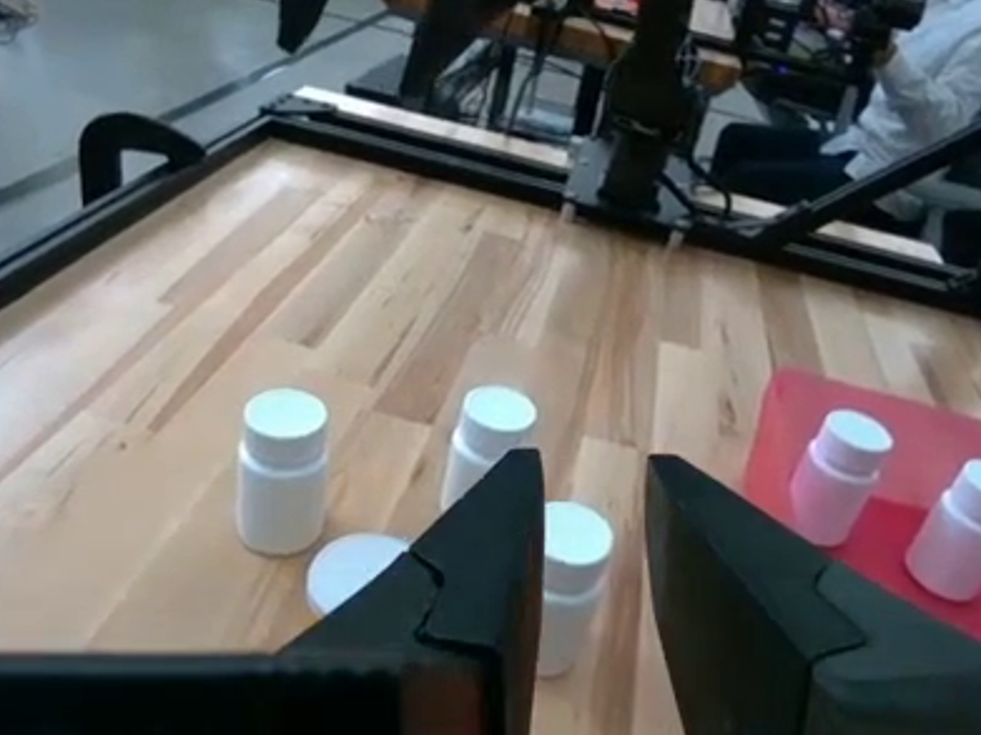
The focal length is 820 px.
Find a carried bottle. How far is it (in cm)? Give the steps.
Location: (839, 465)
Opposite edges: (804, 459), (870, 495)
Size in the image = √((870 - 804)² + (495 - 459)²) = 75 px
Actual size ≈ 3.9 cm
Distance from the camera = focal length · actual size / size in the image = 820 · 3.9 / 75 = 42.6 cm
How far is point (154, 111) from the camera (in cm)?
297.0
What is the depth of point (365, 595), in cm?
6.9
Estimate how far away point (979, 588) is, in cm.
44.1
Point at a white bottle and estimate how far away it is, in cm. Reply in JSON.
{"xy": [967, 535], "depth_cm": 42.0}
